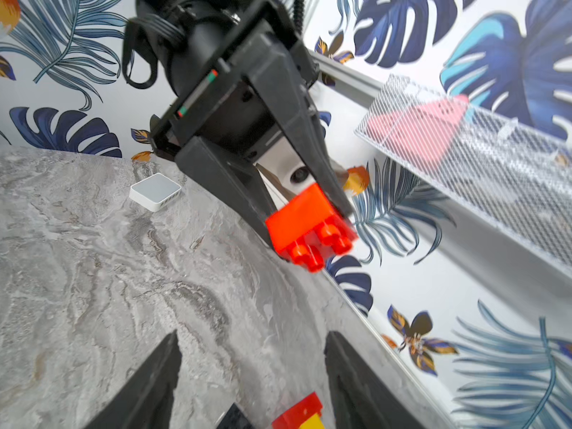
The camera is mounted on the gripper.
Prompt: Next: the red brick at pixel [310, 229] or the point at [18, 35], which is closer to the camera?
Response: red brick at pixel [310, 229]

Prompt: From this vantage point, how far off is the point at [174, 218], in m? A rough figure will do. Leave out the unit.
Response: 0.49

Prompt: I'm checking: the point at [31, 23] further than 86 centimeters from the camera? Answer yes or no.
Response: No

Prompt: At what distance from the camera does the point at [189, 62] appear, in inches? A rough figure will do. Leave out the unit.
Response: 5

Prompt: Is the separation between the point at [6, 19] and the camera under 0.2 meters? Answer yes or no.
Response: No

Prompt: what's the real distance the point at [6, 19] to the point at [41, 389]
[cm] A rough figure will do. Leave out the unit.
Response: 53

